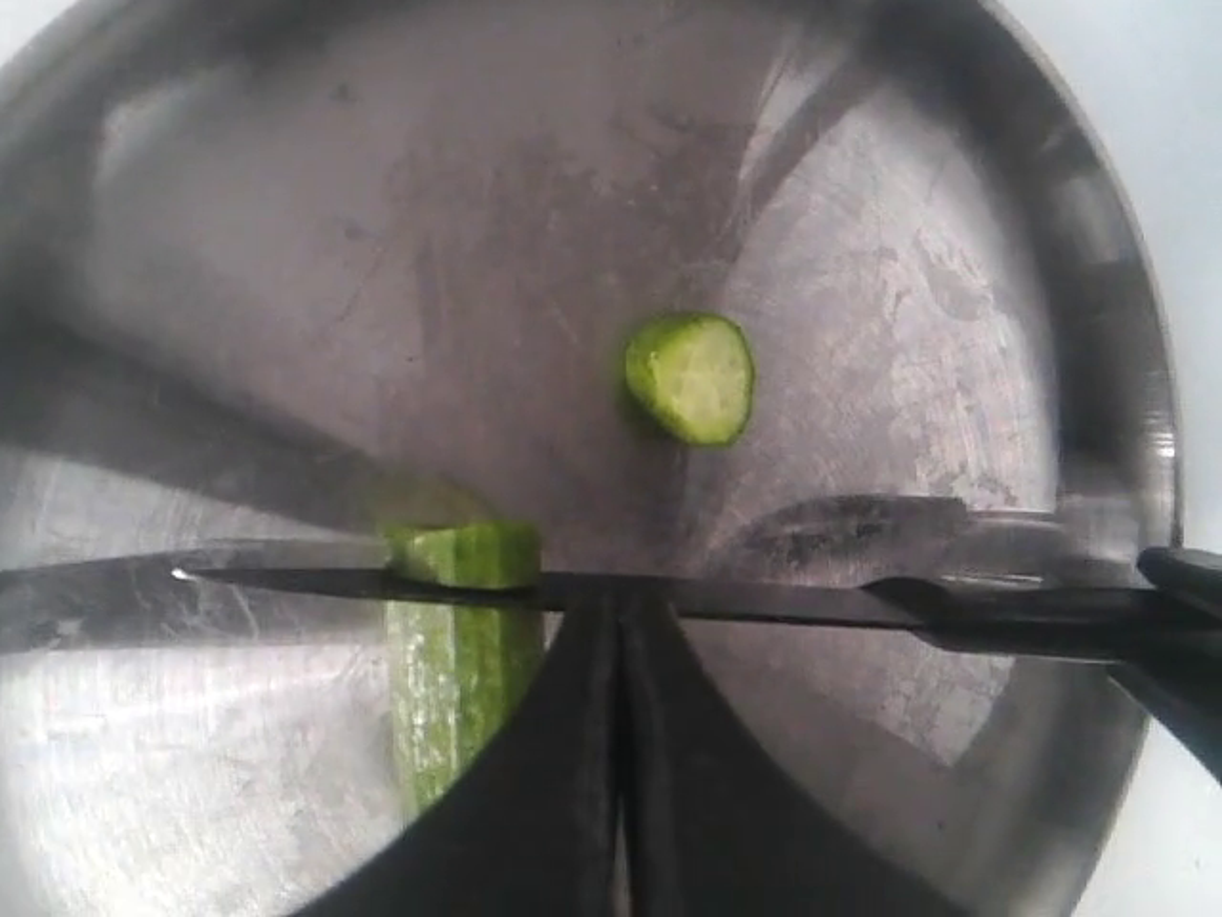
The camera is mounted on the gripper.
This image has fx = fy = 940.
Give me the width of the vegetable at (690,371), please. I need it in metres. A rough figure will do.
Something like 0.02 metres.
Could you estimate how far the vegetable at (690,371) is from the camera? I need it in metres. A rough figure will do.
Roughly 0.16 metres from the viewpoint.
